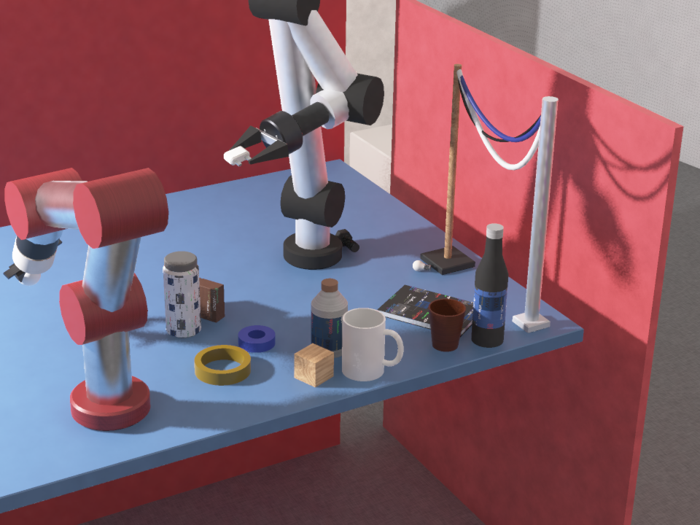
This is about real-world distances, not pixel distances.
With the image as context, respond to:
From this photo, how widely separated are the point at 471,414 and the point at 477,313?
0.886 meters

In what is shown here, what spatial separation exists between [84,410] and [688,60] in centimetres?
372.3

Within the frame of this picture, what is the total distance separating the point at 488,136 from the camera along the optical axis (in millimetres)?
2589

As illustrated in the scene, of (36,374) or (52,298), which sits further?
(52,298)

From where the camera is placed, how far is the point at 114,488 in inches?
133.19

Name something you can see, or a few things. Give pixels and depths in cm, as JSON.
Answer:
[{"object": "cup", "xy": [446, 323], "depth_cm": 247.0}]

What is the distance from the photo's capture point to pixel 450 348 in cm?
250.3

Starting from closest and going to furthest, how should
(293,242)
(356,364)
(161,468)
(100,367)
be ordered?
(100,367) → (356,364) → (293,242) → (161,468)

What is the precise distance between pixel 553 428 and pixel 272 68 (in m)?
1.027

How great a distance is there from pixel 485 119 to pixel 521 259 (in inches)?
20.15

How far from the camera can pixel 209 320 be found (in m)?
2.595

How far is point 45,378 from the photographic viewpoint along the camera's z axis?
2.401 metres

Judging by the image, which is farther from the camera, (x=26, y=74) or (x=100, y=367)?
(x=26, y=74)

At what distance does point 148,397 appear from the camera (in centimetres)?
229.5

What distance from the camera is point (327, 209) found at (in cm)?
273.7

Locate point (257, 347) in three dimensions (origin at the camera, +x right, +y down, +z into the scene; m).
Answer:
(-0.167, 0.154, 2.488)

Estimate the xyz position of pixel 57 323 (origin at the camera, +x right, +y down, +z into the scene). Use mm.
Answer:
(-550, 114, 2578)

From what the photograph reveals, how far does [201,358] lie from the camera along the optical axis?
2.429m
